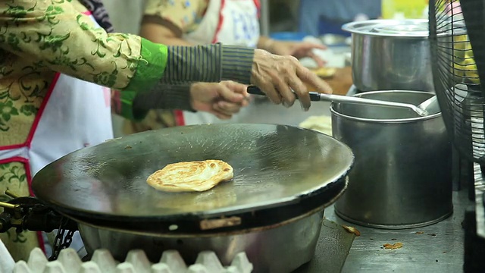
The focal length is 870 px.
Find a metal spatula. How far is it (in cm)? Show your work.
Position in the image: (358, 101)
Edges: (248, 90), (434, 105)
Apparent size = sqrt((434 - 248)**2 + (105 - 90)**2) = 187 px
Real size ~ 41.5 cm
Distance from the camera = focal length * real size / apparent size = 870 * 41.5 / 187 = 193.1 cm
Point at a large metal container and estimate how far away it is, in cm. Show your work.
Position in the image: (394, 162)
Edges: (374, 92), (411, 226)
Apparent size = sqrt((411 - 374)**2 + (226 - 92)**2) = 139 px
Real size ~ 29.8 cm
Distance from the camera = focal length * real size / apparent size = 870 * 29.8 / 139 = 186.5 cm
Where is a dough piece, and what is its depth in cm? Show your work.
Position in the image: (191, 176)
Edges: (146, 181), (233, 171)
Apparent size = sqrt((233 - 146)**2 + (181 - 171)**2) = 88 px
Real size ~ 16.0 cm
Distance from the camera = focal length * real size / apparent size = 870 * 16.0 / 88 = 158.2 cm
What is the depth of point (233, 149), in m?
1.756
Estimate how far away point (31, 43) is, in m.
1.780
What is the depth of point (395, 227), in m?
1.873
